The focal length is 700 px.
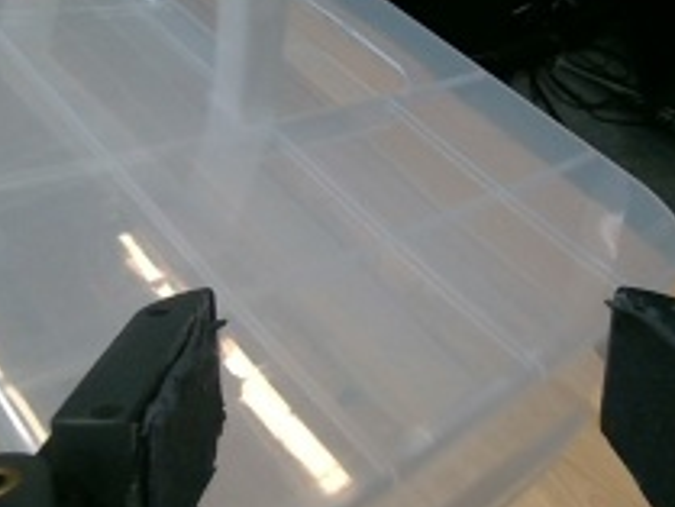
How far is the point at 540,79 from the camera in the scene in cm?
183.9

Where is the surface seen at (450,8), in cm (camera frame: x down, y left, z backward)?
(-59.1, -27.4, -171.6)

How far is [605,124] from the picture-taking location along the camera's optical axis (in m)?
1.756

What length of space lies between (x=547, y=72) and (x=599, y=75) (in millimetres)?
150

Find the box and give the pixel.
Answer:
(156, 175)

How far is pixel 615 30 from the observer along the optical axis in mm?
2017

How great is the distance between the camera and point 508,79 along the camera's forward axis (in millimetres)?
1802

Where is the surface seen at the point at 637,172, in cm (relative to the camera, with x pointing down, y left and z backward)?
(-18.8, -70.4, -163.6)

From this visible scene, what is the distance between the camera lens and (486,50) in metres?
1.719

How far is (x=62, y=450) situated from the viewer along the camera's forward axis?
0.067 metres

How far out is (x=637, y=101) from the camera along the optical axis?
1810 millimetres

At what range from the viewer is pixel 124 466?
0.220ft
